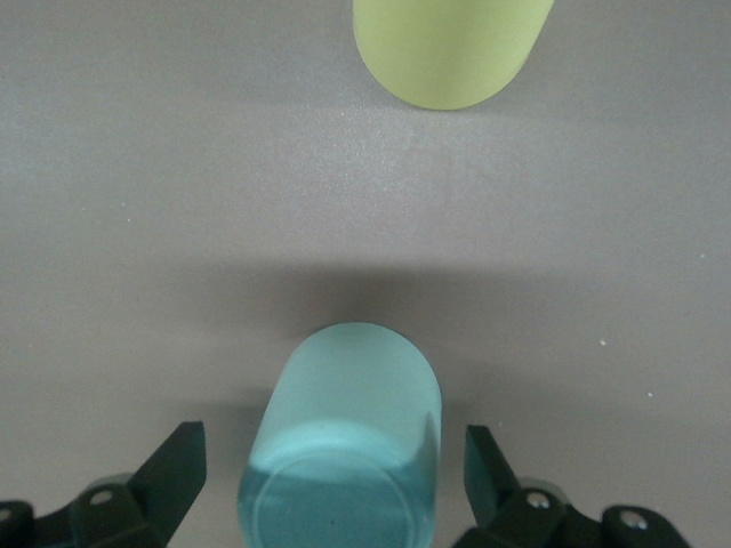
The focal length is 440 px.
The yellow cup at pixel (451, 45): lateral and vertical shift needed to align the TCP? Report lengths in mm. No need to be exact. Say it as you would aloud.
Right: thirty-seven millimetres / up: one hundred thirty-four millimetres.
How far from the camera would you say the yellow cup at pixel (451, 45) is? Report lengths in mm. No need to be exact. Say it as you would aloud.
One hundred thirty-seven millimetres.
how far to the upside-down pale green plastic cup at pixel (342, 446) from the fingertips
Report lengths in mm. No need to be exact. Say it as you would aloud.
Fifty millimetres.
